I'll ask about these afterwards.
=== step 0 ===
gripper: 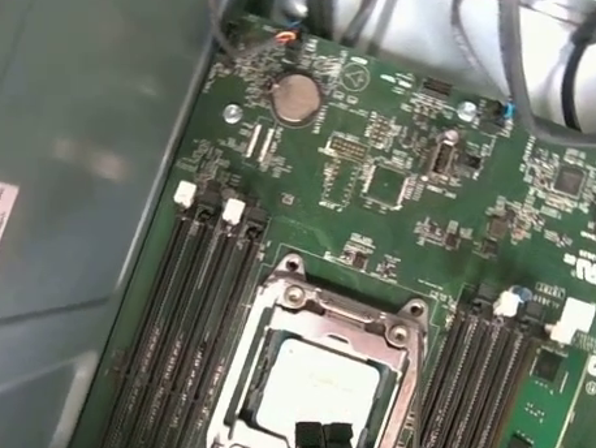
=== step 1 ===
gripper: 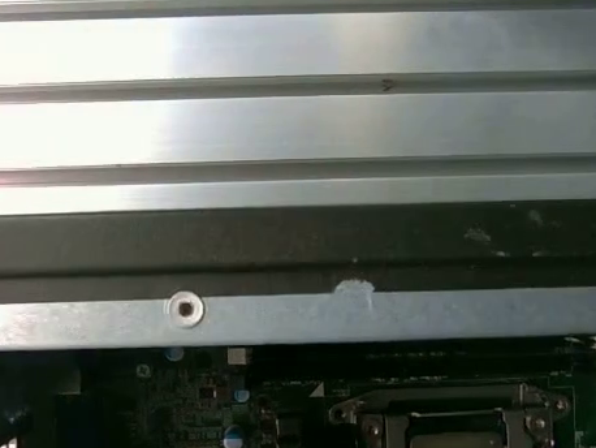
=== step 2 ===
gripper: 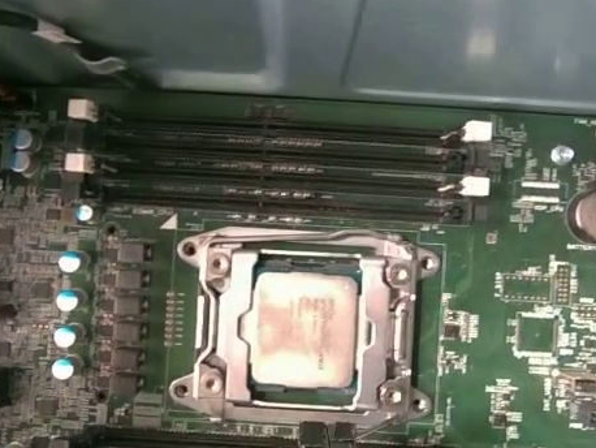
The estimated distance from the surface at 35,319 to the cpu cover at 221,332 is 7.6 centimeters.
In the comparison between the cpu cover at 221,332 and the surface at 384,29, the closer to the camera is the surface at 384,29.
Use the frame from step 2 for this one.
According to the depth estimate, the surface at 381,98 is 20.6 centimeters from the camera.
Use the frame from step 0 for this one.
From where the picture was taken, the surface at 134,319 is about 21.7 centimeters away.
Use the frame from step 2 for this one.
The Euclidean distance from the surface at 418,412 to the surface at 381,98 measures 12.4 centimeters.
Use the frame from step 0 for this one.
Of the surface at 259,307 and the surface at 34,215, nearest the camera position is the surface at 34,215.
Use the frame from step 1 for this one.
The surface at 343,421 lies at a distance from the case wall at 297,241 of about 16.7 centimeters.
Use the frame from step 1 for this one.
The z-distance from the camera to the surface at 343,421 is 21.4 centimeters.
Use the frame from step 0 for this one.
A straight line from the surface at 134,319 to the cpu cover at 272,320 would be 5.9 centimeters long.
